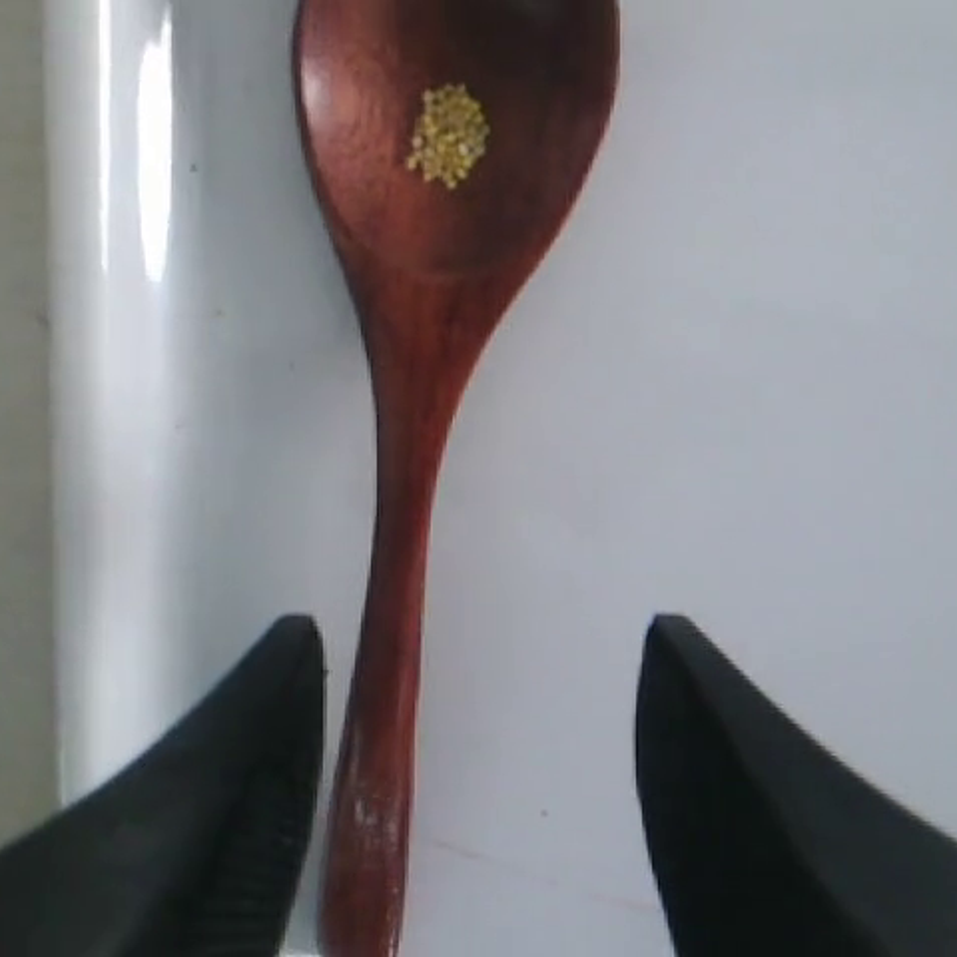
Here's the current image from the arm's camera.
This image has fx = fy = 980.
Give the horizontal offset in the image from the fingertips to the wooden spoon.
0.7 centimetres to the left
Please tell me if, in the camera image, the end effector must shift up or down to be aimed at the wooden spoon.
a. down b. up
b
